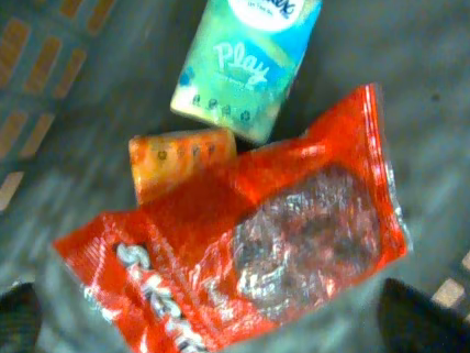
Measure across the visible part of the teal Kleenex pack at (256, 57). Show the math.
Real size ≈ 5.1 cm
Edge pixels: (197, 35), (296, 72)
Apparent size = sqrt((296 - 197)^2 + (72 - 35)^2) = 106 px
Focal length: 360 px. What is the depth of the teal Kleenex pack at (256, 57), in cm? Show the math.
Distance = focal length * real size / apparent size = 360 * 5.1 / 106 = 17.3 cm
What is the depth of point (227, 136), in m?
0.180
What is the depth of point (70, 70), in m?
0.177
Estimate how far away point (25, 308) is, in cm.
8.7
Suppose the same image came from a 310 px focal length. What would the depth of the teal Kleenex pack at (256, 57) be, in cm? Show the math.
Distance = focal length * real size / apparent size = 310 * 5.1 / 106 = 14.9 cm
